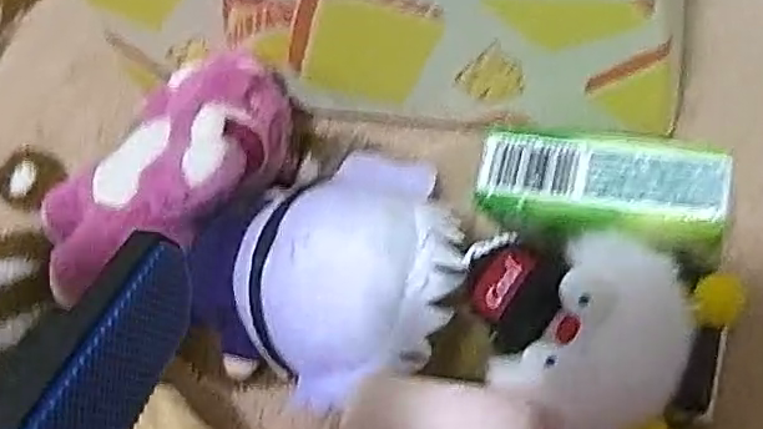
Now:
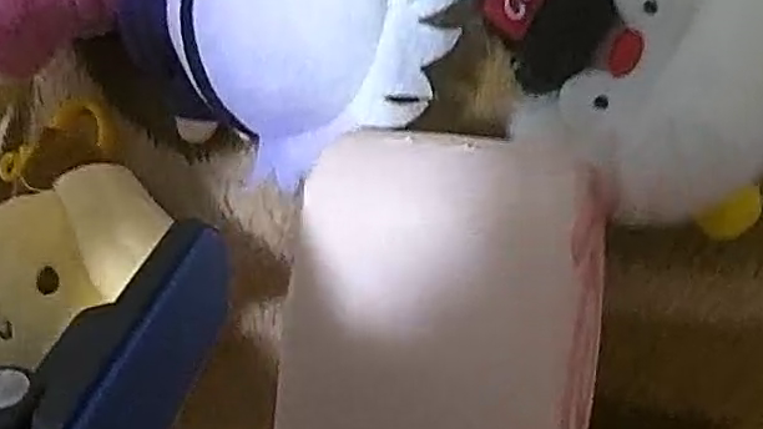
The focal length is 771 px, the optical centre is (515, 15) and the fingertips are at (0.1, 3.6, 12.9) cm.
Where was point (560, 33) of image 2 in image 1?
[523, 315]
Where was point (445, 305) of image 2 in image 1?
out of view
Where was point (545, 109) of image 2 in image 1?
[511, 364]
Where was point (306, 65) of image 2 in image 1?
[343, 328]
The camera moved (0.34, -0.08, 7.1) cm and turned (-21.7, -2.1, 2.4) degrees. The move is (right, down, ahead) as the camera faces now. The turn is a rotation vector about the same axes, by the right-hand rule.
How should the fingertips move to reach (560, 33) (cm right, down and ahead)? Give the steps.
Same point in image 1: (523, 315)
Lens distortion: too large to triangulate
Estimated depth ≈ 13.7 cm
Right of the camera = (x - centre x) * depth / focal length = (560 - 515) * 13.7 / 771 = 0.8 cm
Down from the camera = (y - centre y) * depth / focal length = (33 - 15) * 13.7 / 771 = 0.3 cm
Offset = (right, down, depth) - fingertips = (0.8, 0.3, 13.7) - (0.1, 3.6, 12.9) = (0.7, -3.3, 0.8) cm
Between the fingers? no
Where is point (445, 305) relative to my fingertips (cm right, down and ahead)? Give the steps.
Same point in image 1: out of view, so can't triangulate
Estimated depth ≈ 12.1 cm
Right of the camera ≈ -1.2 cm
Down from the camera ≈ 4.8 cm
Offset = (right, down, depth) - fingertips = (-1.2, 4.8, 12.1) - (0.1, 3.6, 12.9) = (-1.3, 1.2, -0.8) cm
Between the fingers? yes
